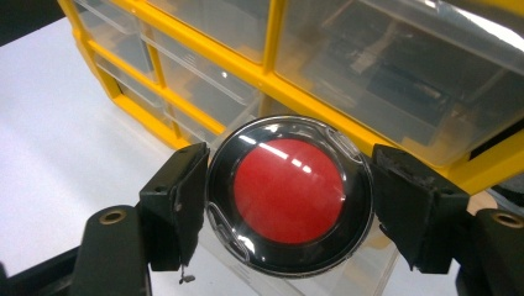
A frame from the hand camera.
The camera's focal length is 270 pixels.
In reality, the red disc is 3.3 cm wide.
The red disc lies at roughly 8.2 cm from the camera.
